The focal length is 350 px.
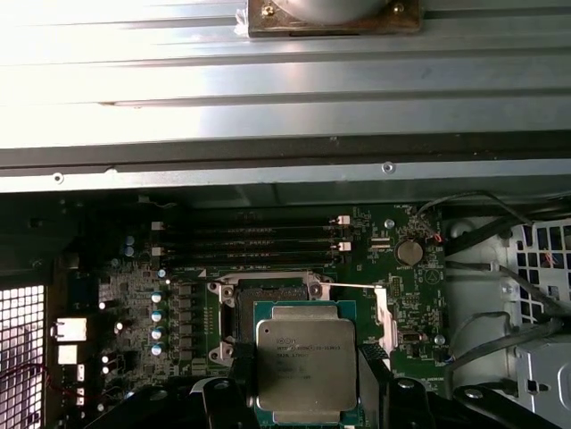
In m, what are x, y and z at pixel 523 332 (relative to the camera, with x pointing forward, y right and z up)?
(0.214, 0.146, -0.069)

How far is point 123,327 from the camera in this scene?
0.938ft

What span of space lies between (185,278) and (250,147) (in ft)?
0.581

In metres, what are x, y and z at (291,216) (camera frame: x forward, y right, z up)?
(0.293, 0.005, 0.002)

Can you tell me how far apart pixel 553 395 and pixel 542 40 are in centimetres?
29.8

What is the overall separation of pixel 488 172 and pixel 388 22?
9.23 inches

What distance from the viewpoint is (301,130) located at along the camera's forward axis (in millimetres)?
315

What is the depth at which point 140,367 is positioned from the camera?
0.936 feet

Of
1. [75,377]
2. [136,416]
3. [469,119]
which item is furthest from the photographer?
[469,119]

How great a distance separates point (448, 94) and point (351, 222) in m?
0.148

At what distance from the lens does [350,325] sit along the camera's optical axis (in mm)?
142

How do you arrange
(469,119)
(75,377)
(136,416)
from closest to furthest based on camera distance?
1. (136,416)
2. (75,377)
3. (469,119)

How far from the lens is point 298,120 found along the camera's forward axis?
316 millimetres

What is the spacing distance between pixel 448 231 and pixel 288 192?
157 millimetres

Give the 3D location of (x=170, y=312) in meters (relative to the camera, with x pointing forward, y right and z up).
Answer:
(0.288, -0.094, -0.076)

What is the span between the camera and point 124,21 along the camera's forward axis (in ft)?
1.079

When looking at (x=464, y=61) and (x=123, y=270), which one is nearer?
(x=123, y=270)

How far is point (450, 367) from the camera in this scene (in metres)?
0.262

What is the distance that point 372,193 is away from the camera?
252 mm

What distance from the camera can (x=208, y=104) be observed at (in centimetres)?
32.0

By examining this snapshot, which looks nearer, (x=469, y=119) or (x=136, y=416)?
(x=136, y=416)

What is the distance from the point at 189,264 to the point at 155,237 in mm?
35

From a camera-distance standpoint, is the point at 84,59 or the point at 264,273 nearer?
the point at 264,273
